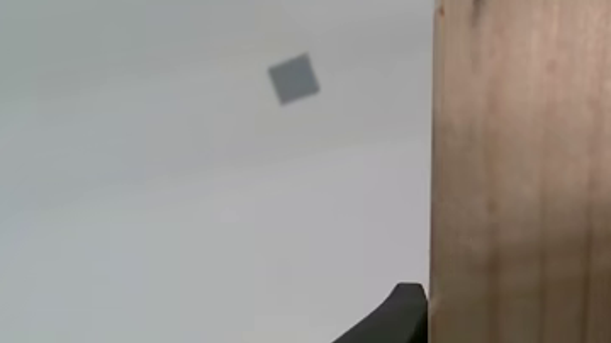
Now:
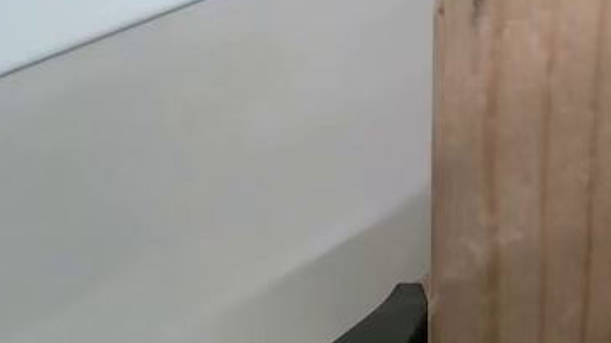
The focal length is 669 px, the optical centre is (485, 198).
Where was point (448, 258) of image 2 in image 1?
moved
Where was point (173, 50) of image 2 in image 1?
out of view
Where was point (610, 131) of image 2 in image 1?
moved
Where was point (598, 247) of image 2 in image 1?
moved
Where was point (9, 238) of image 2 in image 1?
out of view
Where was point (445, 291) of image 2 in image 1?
moved
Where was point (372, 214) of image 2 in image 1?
out of view
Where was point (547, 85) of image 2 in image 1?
moved
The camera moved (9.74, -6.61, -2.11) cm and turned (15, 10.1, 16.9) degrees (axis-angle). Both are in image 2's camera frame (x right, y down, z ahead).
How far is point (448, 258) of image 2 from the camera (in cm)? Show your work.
Match in image 1: it moved, so can't triangulate
Estimated depth ≈ 7.1 cm
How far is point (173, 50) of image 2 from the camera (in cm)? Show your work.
Match in image 1: out of view, so can't triangulate
Estimated depth ≈ 49.2 cm
